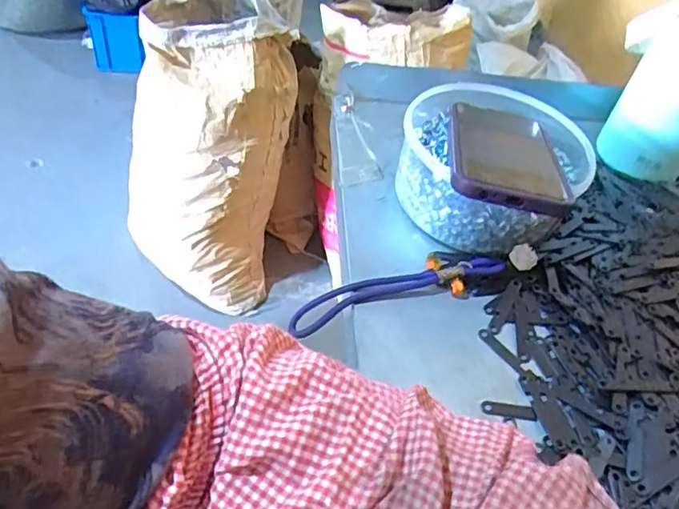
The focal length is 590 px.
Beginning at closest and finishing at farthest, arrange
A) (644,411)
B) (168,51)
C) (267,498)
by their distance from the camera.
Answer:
(267,498)
(644,411)
(168,51)

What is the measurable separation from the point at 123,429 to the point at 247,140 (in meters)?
1.039

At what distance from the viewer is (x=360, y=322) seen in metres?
0.405

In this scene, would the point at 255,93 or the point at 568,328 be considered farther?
the point at 255,93

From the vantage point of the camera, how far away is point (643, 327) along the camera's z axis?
0.407 metres

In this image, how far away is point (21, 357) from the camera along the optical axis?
20.6 cm

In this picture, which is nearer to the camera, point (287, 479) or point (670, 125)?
point (287, 479)

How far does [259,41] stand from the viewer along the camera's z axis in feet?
3.780

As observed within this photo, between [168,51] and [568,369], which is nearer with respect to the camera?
[568,369]

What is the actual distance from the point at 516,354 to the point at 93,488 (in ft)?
0.906

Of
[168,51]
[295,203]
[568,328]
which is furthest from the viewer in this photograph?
[295,203]

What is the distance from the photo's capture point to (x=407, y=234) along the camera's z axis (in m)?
0.471

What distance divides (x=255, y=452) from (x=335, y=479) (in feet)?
0.120

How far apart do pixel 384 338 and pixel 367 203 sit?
130 mm

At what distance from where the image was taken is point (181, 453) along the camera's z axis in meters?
0.247

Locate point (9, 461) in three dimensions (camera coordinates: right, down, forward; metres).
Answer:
(-0.115, 0.072, 0.203)

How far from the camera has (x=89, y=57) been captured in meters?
2.222

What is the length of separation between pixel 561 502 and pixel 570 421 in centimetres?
13.2

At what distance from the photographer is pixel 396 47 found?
3.916 feet

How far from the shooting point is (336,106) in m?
0.585

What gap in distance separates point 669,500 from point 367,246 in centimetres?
24.6

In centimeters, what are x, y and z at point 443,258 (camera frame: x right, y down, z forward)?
(8.0, 0.3, 45.0)

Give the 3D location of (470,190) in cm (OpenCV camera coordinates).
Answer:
(8.5, -4.1, 38.1)
